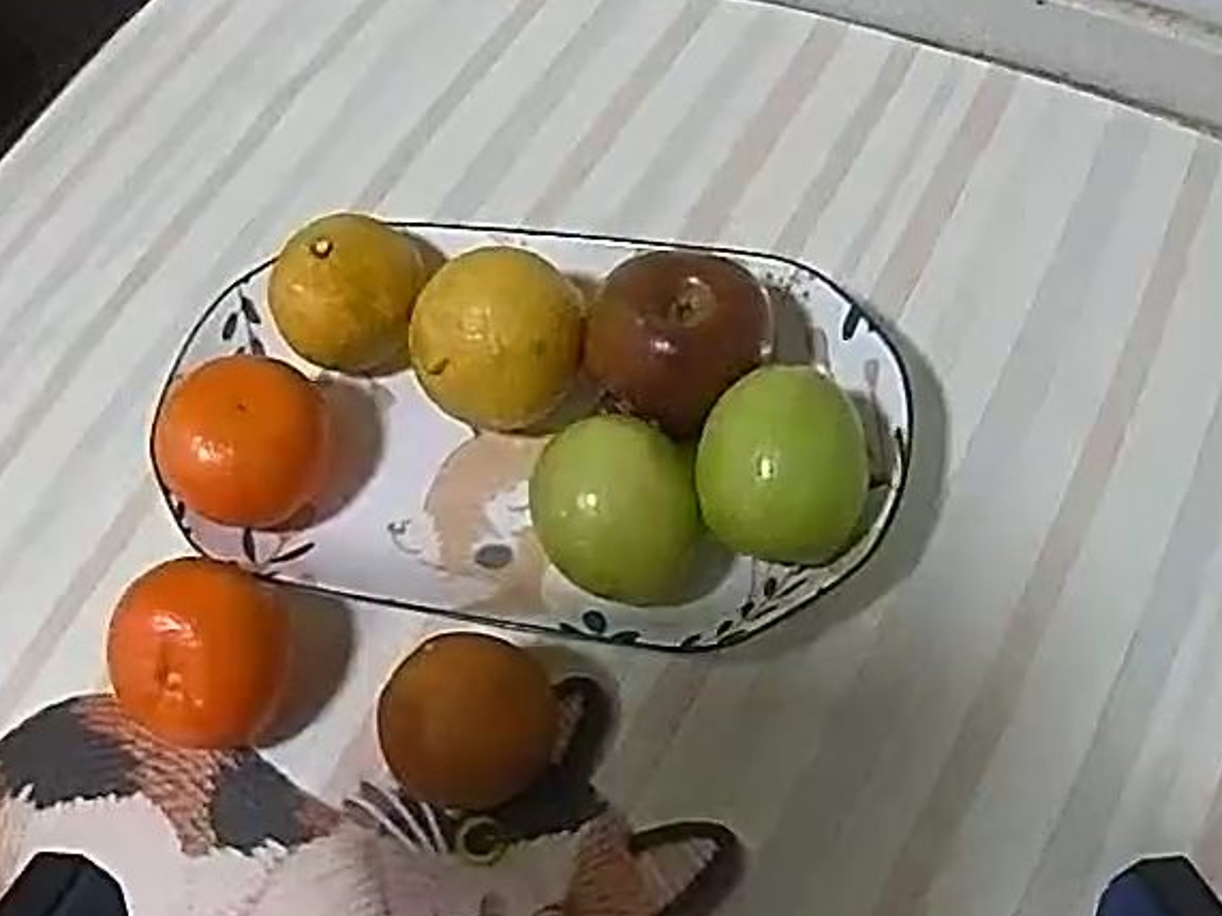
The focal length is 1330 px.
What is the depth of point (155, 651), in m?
0.412
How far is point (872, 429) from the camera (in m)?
0.443
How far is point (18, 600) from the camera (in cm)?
49.3
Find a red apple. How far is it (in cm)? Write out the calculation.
Pixel: (679, 324)
Endpoints: (612, 399), (734, 264)
Size in pixels = sqrt((734 - 612)^2 + (399 - 264)^2) = 182 px
Actual size: about 6.0 cm
Depth = focal length * actual size / size in pixels = 1330 * 6.0 / 182 = 43.8 cm
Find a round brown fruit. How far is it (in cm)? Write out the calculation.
Pixel: (465, 711)
Endpoints: (375, 721), (557, 721)
Size in pixels = 557 - 375 = 182 px
Actual size: about 5.5 cm
Depth = focal length * actual size / size in pixels = 1330 * 5.5 / 182 = 40.2 cm
